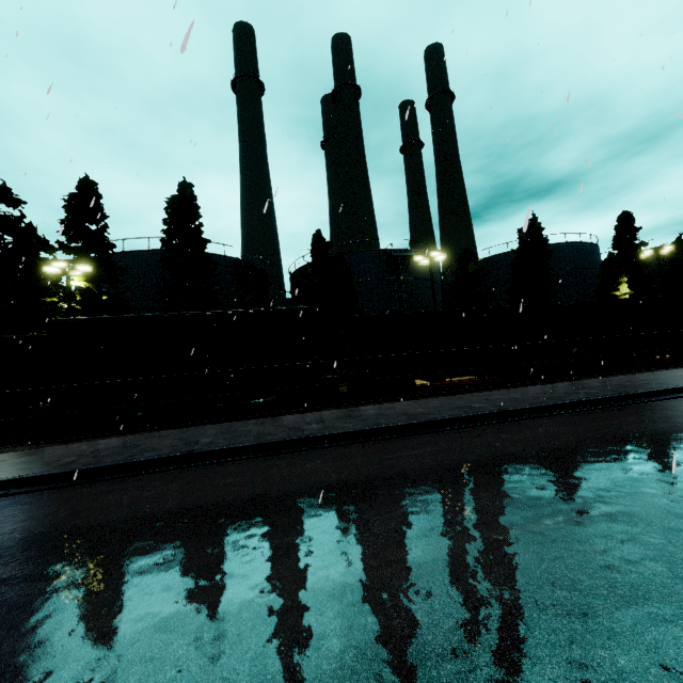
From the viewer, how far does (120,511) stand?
5.67 m

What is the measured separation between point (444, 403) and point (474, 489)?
8304mm

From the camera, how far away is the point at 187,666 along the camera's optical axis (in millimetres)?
2438

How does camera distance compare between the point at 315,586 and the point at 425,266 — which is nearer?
the point at 315,586

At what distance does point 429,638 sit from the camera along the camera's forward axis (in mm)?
2480

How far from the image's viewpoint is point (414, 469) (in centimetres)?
643

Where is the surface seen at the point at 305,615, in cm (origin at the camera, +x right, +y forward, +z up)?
(-30, 284, -227)

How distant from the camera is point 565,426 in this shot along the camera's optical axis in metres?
8.75

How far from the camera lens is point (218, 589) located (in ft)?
10.8

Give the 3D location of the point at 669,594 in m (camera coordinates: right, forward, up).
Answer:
(2.58, 2.69, -1.99)

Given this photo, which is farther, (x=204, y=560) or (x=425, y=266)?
(x=425, y=266)

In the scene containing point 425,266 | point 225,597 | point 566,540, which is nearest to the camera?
point 225,597

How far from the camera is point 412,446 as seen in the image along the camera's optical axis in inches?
320

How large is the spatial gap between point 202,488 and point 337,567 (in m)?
3.99

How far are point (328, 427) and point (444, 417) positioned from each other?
136 inches

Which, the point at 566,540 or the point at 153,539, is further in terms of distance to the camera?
the point at 153,539

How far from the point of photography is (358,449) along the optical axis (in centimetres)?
832

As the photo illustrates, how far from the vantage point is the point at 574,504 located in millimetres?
4379

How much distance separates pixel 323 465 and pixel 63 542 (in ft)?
14.0

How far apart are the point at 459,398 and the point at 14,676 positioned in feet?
46.3

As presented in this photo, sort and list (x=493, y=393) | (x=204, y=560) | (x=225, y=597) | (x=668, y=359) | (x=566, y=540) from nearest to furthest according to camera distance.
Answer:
(x=225, y=597) < (x=566, y=540) < (x=204, y=560) < (x=493, y=393) < (x=668, y=359)

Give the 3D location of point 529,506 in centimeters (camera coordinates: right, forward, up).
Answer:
(245, 444, -214)

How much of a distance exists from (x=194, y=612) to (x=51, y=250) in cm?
3902
